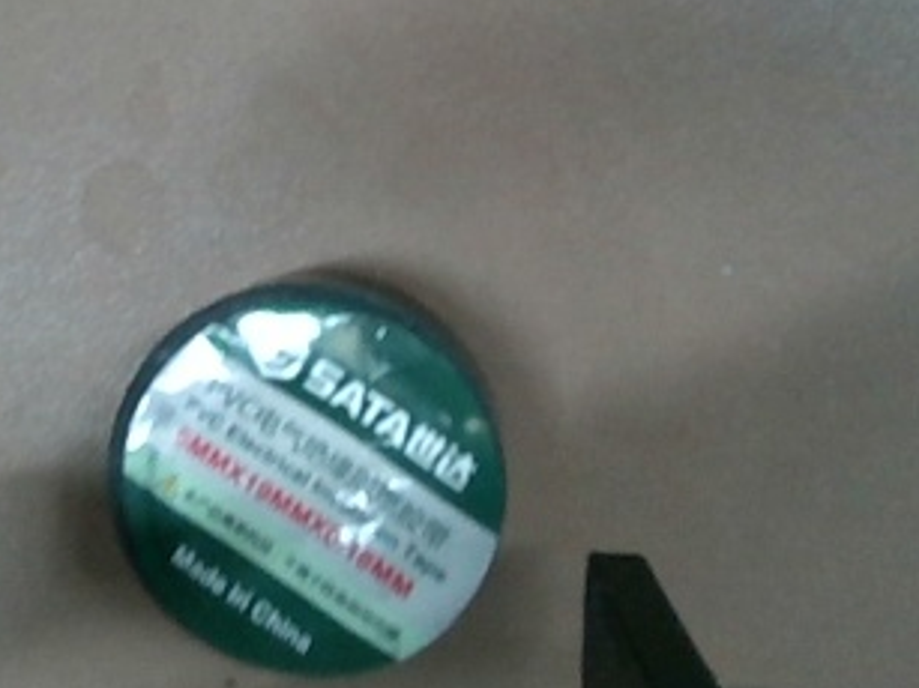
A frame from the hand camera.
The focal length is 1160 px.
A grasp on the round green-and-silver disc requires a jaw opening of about fifty millimetres.
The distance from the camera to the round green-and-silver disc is one hundred forty-four millimetres.
